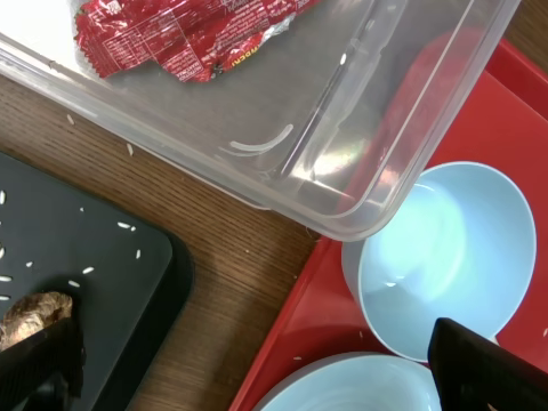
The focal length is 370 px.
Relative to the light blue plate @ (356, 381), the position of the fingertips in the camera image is higher.
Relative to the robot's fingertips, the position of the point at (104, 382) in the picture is lower.
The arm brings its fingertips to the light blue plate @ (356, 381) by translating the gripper 0.069 metres to the right, 0.152 metres down and 0.108 metres forward.
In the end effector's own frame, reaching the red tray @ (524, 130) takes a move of 0.192 metres to the right, 0.005 metres up and 0.193 metres forward.
